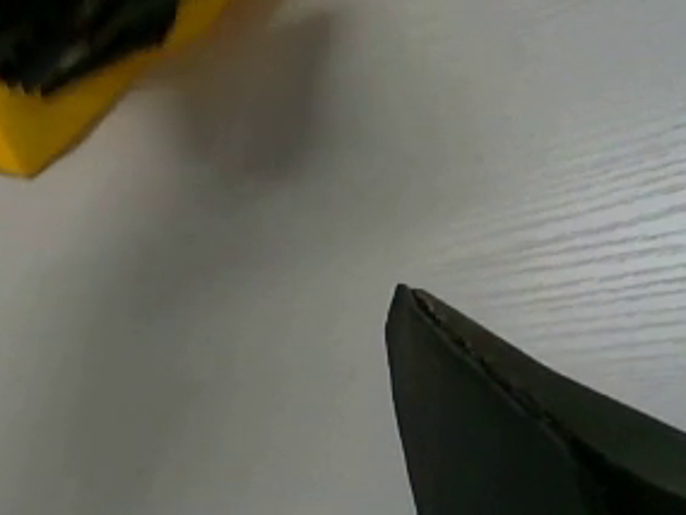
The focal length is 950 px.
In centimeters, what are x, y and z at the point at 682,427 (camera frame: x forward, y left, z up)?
(30.6, -10.0, -5.0)

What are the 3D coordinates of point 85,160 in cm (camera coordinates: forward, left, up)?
(46.3, 13.0, 4.9)

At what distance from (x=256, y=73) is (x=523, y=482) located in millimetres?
336

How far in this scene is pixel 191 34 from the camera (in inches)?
17.25

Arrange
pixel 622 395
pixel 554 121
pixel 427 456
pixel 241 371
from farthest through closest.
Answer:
pixel 241 371 > pixel 554 121 > pixel 622 395 > pixel 427 456

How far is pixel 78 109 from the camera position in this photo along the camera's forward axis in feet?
1.542

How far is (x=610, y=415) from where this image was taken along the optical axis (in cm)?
10.2

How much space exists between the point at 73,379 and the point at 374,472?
0.165 meters

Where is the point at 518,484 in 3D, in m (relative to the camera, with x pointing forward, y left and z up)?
(0.102, -0.017, -0.023)

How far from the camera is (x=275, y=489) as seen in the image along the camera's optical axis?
375mm

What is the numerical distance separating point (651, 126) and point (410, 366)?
21.1 centimetres

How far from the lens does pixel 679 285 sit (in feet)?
1.026

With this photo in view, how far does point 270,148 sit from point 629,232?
151mm

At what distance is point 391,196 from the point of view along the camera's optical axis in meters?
0.369

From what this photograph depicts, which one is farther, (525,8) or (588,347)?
(525,8)

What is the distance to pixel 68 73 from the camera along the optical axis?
1.188ft

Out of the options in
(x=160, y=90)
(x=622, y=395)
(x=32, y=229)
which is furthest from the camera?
(x=32, y=229)

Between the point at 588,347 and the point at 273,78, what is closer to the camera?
the point at 588,347

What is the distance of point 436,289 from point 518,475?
0.826 ft

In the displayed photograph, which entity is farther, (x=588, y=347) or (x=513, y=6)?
(x=513, y=6)

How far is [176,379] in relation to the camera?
40.9cm

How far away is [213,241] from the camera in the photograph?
0.411m
